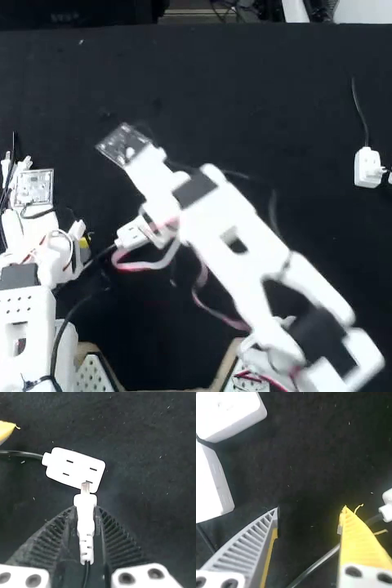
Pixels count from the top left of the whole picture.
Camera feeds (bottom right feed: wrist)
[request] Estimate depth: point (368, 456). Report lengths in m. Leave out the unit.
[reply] 0.145
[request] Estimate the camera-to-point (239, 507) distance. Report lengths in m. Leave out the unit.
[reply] 0.146
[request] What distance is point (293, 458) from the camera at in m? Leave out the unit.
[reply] 0.146
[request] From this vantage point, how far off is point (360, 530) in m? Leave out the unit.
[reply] 0.098
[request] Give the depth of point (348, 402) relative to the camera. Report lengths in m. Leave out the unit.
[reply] 0.146
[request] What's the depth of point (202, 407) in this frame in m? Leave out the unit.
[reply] 0.125
